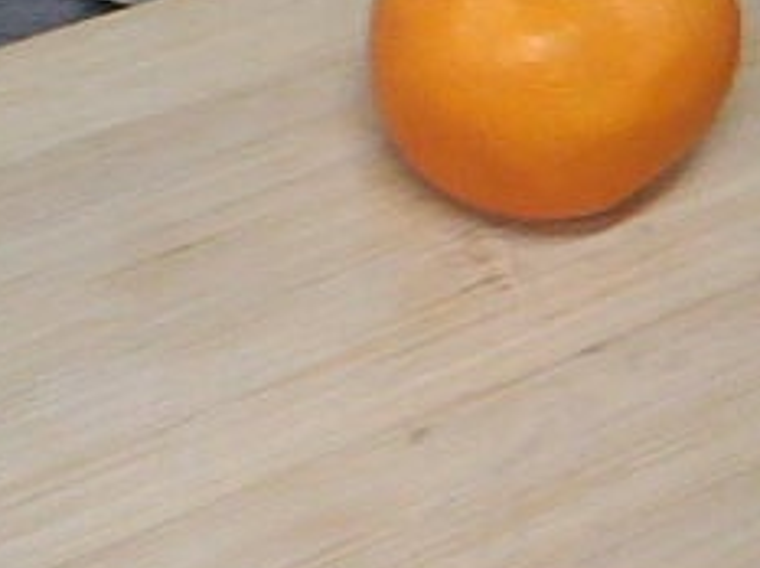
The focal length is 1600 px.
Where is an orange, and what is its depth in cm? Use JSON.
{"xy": [552, 27], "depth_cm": 29.7}
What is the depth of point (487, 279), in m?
0.323
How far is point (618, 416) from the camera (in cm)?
30.2
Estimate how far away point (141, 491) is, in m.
0.294
